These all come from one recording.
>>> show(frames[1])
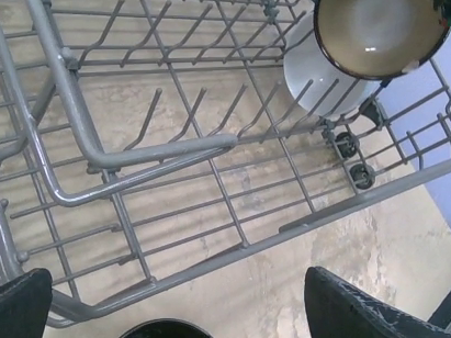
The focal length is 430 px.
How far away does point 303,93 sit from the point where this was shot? 19.6 inches.
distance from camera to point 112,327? 13.1 inches.
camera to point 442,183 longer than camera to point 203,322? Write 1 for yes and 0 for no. 1
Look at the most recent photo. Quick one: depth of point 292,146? 21.9 inches.
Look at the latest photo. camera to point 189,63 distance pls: 20.1 inches.
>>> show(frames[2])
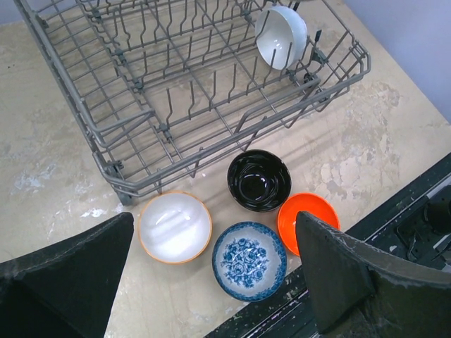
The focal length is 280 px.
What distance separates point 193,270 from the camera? 17.8 inches.
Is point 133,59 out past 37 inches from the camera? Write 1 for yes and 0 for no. 0
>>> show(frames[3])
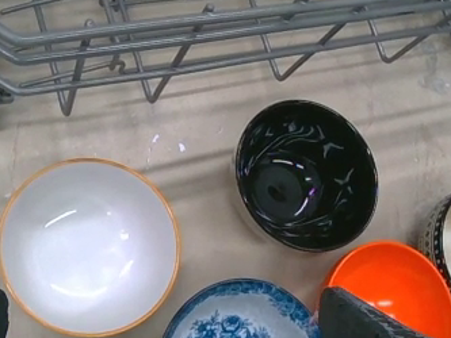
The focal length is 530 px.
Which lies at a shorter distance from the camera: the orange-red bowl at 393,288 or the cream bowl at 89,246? The cream bowl.
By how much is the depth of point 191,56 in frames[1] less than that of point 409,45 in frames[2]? 8.4 inches.
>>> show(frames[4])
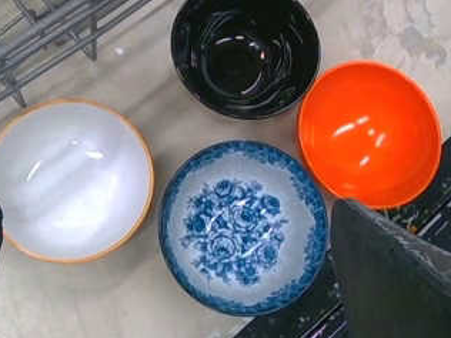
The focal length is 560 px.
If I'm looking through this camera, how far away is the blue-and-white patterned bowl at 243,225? 17.1 inches.
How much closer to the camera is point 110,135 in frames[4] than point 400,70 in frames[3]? 4.8 inches.
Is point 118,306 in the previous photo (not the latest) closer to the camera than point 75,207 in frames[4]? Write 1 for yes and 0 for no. 1
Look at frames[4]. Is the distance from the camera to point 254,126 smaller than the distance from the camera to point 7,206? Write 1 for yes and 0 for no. 0
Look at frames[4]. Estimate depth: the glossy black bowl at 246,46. 17.7 inches.
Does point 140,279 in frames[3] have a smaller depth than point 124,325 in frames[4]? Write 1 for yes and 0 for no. 1
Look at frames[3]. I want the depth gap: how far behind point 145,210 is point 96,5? 2.8 inches.
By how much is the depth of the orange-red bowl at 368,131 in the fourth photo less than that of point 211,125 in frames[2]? 4.0 inches.
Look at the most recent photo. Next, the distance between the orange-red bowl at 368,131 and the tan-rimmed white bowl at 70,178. 9.3 inches.
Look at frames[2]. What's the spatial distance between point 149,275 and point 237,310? 6.1 inches.
